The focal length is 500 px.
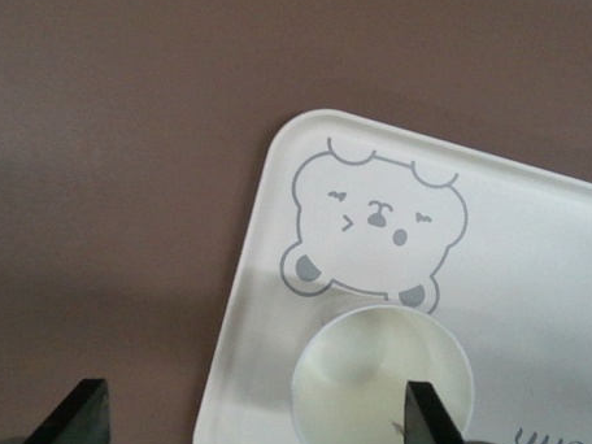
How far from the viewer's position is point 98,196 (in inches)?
10.95

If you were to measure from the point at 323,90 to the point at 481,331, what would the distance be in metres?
0.167

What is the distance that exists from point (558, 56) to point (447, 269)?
0.469ft

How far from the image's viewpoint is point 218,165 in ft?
0.929

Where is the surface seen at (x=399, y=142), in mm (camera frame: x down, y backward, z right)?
(-45, -286, 58)

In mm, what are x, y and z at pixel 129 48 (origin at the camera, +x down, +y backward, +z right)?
(-97, -278, -93)

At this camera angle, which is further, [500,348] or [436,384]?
[500,348]

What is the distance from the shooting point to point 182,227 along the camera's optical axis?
28.2cm

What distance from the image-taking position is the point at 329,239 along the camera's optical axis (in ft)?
0.936

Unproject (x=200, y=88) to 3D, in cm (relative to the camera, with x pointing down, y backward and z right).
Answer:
(-7.5, -28.2, -5.4)

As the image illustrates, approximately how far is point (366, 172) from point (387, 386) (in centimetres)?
12.2

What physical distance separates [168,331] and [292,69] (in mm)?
164

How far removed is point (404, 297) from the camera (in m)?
0.290

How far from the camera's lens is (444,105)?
0.292 meters

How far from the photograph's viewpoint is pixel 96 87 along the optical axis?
0.277m

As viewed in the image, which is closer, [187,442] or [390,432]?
[390,432]

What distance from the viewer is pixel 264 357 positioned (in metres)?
0.283

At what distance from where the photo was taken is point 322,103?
0.942ft

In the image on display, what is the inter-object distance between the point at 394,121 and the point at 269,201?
0.281ft

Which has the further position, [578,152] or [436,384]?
[578,152]

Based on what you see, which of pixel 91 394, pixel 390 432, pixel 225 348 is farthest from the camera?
pixel 225 348

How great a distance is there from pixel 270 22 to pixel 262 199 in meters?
0.101

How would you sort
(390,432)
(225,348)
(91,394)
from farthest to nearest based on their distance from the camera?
(225,348) → (390,432) → (91,394)
